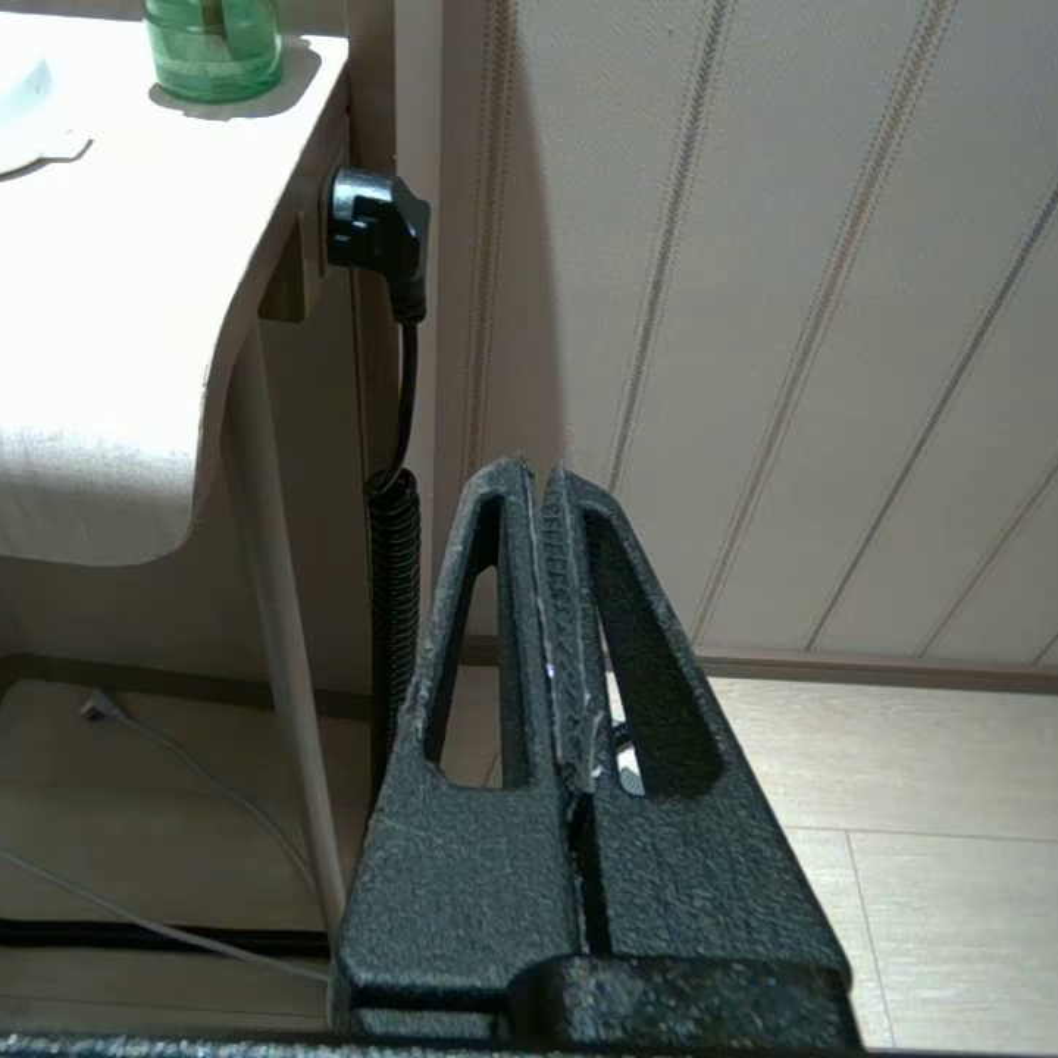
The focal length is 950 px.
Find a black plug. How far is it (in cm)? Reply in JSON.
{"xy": [376, 210], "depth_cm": 31.4}
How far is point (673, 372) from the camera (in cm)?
65.3
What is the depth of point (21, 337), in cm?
22.7
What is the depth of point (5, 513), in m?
0.219
